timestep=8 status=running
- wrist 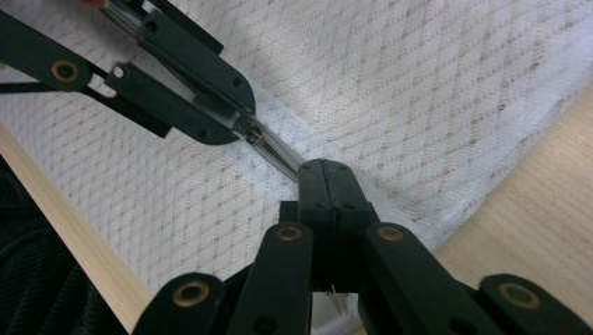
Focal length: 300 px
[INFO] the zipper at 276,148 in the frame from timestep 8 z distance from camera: 11cm
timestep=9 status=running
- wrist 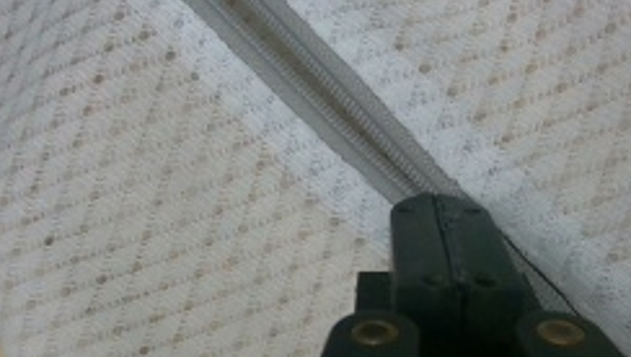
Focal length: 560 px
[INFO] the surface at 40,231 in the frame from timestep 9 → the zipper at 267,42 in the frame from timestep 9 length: 6cm
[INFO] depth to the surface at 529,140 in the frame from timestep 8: 9cm
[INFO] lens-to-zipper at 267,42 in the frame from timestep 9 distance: 12cm
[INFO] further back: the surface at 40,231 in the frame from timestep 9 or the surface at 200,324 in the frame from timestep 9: the surface at 40,231 in the frame from timestep 9
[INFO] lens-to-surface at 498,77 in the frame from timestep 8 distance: 9cm
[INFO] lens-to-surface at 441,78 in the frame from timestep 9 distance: 10cm
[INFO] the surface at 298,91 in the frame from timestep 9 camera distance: 11cm
